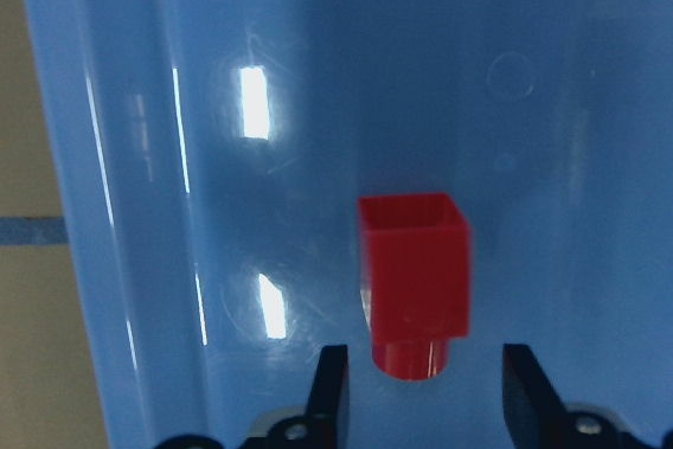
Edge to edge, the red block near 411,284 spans 3.0 cm.
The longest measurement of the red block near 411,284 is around 5.9 cm.
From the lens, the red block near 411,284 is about 15.9 cm away.
